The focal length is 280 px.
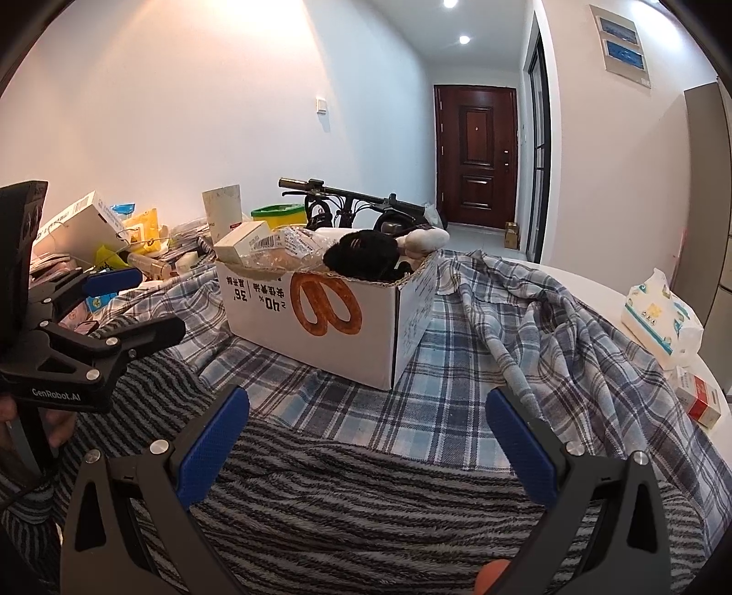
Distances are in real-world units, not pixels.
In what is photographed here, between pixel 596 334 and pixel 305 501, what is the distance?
326 millimetres

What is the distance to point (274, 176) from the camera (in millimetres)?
1101

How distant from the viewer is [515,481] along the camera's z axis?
0.130 meters

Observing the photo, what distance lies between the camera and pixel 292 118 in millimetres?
1084

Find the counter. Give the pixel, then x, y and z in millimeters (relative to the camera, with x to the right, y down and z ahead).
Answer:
(590,284), at (420, -40, 398)

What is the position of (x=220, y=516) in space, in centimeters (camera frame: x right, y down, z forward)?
(-7.4, 10.9, 10.1)

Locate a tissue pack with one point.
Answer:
(660, 320)

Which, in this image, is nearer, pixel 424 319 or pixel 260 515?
pixel 260 515

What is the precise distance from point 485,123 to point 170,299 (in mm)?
4176

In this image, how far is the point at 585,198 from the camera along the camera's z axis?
1.045 m

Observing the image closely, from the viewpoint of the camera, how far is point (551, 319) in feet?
0.940

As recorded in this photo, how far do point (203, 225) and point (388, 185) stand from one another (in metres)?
1.924

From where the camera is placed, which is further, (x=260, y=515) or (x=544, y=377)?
(x=544, y=377)

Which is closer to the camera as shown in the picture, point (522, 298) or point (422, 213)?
point (522, 298)

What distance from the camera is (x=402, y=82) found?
210.3cm

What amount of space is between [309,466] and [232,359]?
6.32 inches

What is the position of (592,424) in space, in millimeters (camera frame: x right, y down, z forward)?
(184, 96, 156)

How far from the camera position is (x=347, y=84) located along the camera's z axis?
137.5 centimetres

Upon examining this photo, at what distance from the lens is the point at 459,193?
3703mm
